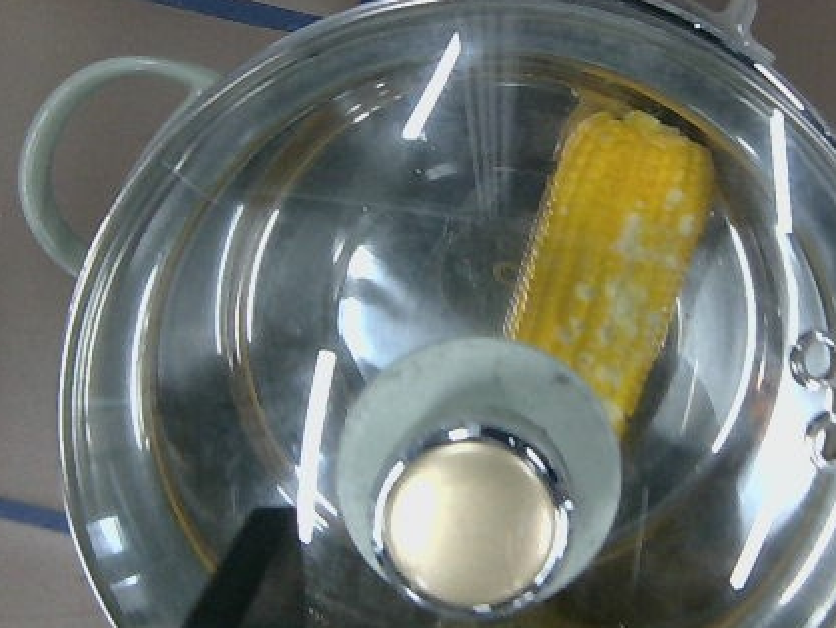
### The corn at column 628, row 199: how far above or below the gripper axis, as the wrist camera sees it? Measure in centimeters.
up: 3.8 cm

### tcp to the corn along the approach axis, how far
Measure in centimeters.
around 13.5 cm

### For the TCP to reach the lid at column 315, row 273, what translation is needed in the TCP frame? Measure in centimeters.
left: 8.3 cm; up: 0.5 cm; forward: 18.0 cm

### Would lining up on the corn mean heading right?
yes

